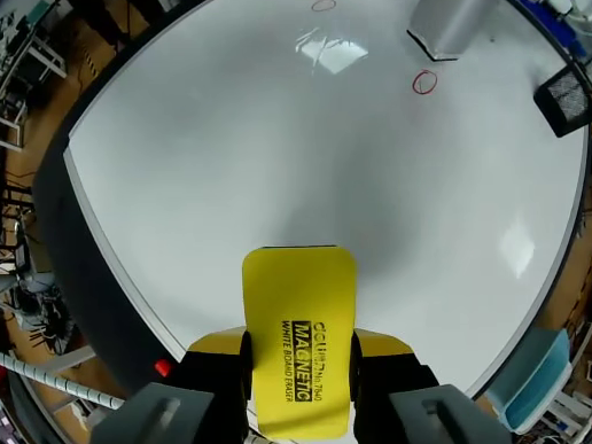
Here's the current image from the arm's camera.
Distance of the eraser at (297, 326) from the lens?
Options: 76.1 cm | 37.5 cm | 9.1 cm | 18.5 cm
-> 9.1 cm
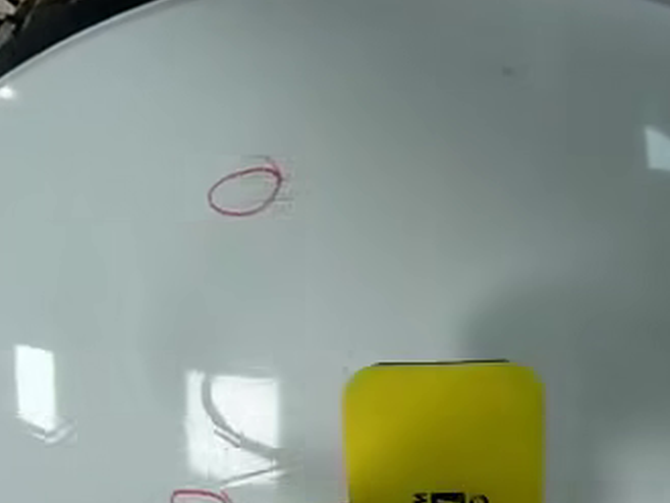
Distance of the yellow eraser at (440, 440) from the lens?
Options: 29.4 cm | 8.3 cm | 4.4 cm | 15.6 cm
-> 8.3 cm
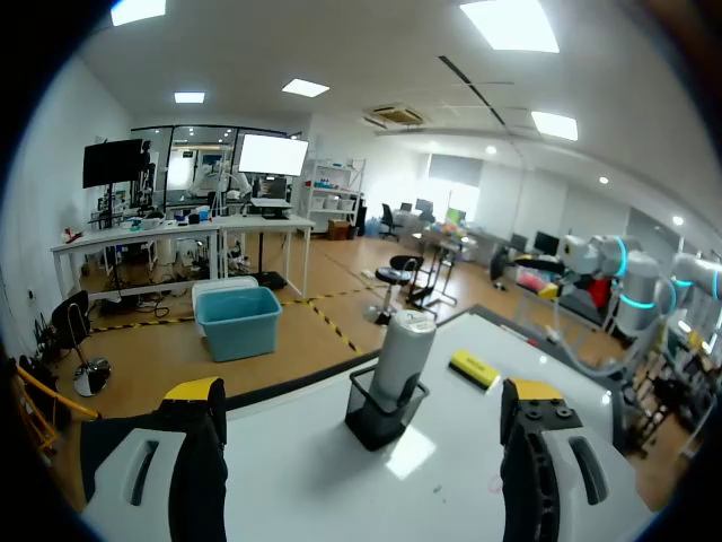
Distance of the probe at (402, 357) from the lens?
Options: 36.8 cm | 22.3 cm
-> 22.3 cm
